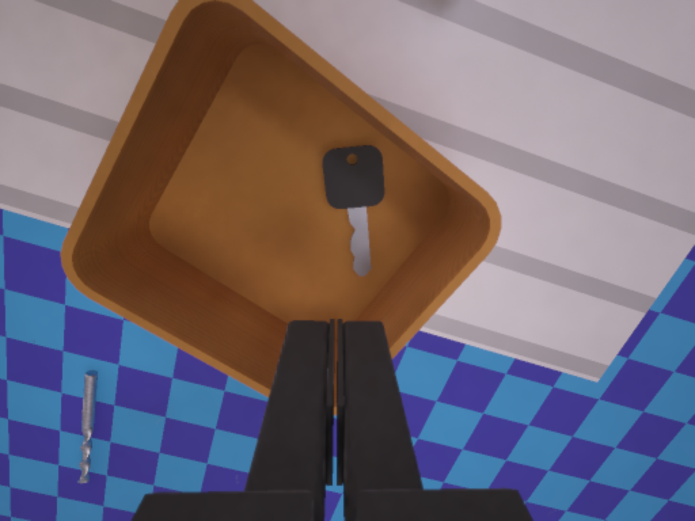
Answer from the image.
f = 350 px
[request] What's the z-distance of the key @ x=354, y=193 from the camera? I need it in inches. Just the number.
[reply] 5.3
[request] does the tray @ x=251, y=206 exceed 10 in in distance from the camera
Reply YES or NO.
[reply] NO
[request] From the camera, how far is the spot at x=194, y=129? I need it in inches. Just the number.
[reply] 5.0
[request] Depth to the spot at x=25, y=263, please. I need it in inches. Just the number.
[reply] 5.9
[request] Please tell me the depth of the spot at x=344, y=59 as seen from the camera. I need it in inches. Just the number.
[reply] 4.9
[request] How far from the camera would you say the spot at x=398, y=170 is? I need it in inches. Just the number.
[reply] 5.3
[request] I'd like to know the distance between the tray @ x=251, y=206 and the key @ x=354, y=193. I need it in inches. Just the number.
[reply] 1.6
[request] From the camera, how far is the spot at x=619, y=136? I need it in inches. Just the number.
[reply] 5.2
